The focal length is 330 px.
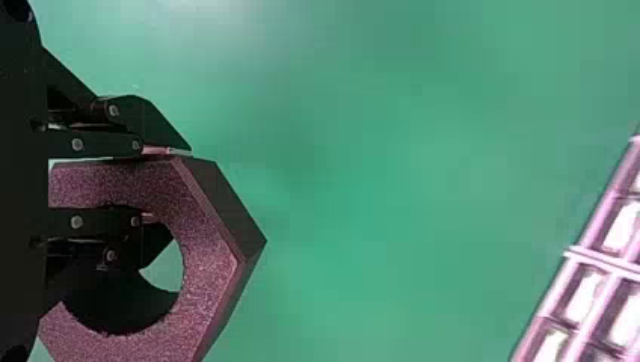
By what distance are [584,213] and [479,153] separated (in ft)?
0.65

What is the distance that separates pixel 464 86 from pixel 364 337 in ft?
0.85

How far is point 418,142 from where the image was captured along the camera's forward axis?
30.0cm

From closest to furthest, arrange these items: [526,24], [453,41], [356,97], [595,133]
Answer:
[356,97] < [453,41] < [526,24] < [595,133]

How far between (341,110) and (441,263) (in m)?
0.19

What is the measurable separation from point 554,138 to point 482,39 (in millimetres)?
149

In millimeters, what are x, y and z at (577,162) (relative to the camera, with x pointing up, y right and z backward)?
(26, 303, -382)

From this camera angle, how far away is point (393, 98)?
284mm

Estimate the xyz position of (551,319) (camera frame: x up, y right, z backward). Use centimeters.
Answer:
(-15.9, 27.0, -37.8)

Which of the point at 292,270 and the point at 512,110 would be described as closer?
the point at 292,270

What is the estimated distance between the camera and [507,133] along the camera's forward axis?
0.34 metres

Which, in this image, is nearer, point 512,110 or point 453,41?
point 453,41

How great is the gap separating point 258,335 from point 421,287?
16.6 centimetres

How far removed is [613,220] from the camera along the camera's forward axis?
0.38 m

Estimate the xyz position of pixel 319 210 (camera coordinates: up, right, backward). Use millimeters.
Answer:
(-22, -2, -276)

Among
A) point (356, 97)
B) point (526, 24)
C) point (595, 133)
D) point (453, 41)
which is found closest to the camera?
point (356, 97)

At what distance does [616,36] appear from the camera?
1.223ft

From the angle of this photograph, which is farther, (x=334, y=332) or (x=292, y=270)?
(x=334, y=332)

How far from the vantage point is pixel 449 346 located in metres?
0.36

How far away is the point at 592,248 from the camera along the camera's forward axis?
38.8 centimetres

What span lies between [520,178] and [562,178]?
0.07m

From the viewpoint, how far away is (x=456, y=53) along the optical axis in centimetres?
30.0

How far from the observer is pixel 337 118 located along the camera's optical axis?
27.1 centimetres
